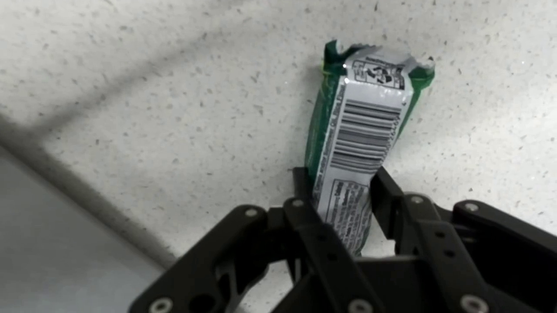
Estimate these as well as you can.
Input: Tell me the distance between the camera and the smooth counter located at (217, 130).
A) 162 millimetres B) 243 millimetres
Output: A
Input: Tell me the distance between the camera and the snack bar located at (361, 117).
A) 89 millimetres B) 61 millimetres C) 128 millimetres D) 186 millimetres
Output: C
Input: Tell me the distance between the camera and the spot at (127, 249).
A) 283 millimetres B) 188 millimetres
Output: B
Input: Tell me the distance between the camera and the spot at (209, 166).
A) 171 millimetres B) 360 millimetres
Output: A
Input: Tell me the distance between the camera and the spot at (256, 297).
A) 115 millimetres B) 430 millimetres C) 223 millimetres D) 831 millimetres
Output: C
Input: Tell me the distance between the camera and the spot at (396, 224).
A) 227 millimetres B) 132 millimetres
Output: B
